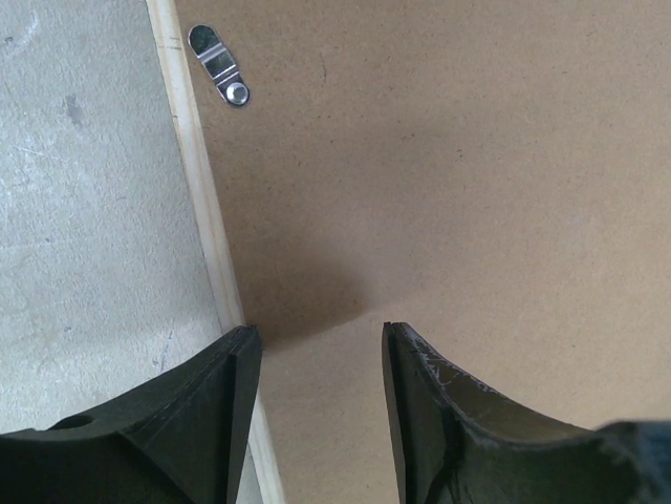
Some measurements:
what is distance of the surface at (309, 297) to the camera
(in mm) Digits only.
164
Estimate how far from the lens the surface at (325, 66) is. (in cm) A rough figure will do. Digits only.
14
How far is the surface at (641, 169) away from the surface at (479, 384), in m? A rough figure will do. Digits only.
0.16
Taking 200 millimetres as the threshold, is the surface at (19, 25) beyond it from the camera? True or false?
False
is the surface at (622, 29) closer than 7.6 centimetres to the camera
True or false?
False
